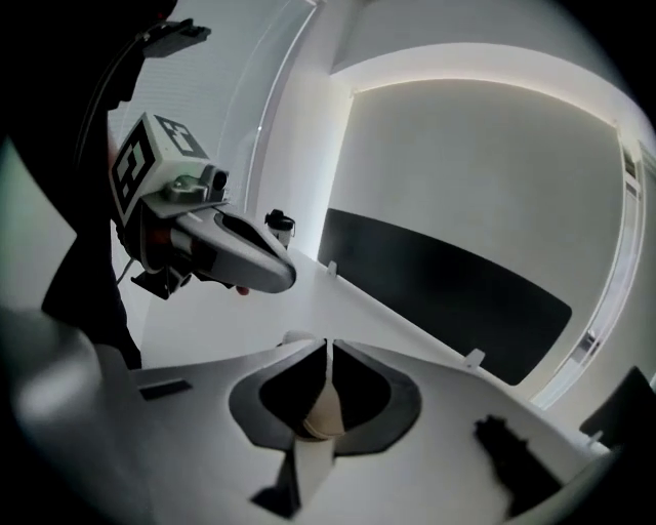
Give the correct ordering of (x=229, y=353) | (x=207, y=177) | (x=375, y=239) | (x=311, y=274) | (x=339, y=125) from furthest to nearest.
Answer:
(x=339, y=125)
(x=311, y=274)
(x=375, y=239)
(x=229, y=353)
(x=207, y=177)

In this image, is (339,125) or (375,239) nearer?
(375,239)

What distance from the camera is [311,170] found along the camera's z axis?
2.411 feet

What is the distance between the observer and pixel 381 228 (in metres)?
0.440

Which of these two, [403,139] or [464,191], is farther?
[403,139]

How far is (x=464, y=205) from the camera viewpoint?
1.327 feet

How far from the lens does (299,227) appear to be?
33.00 inches

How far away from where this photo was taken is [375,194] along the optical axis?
63.8 cm

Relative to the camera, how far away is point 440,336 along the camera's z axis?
0.339 m

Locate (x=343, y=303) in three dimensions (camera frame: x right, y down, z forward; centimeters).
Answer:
(3.9, 12.2, 46.1)

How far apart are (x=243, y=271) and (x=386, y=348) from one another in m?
0.355

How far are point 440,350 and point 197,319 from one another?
59.6cm

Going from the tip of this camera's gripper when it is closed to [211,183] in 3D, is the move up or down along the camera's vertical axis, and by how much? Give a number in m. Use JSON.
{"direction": "up", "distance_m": 0.125}

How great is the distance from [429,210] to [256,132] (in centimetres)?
78.8

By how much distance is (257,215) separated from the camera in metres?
0.668

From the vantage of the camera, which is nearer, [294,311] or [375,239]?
[294,311]

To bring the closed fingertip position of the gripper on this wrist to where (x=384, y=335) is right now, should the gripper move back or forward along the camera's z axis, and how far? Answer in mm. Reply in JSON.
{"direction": "forward", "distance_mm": 257}

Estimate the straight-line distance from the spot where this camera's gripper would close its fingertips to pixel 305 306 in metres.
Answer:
0.313

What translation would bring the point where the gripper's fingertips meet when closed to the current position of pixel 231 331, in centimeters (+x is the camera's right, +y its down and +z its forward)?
(-19.6, 8.7, 16.1)

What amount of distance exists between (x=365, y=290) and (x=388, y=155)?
1.894 ft

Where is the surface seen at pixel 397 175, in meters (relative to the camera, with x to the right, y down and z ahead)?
(0.272, -0.358, 0.557)

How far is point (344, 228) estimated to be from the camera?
54.1cm

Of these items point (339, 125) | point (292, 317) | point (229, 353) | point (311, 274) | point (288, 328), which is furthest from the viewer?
point (339, 125)

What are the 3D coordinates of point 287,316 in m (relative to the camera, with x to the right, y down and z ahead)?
(-0.105, 0.129, 0.354)

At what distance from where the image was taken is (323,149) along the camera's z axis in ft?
2.349

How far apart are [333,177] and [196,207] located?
834 millimetres

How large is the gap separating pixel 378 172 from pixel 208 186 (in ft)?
2.238
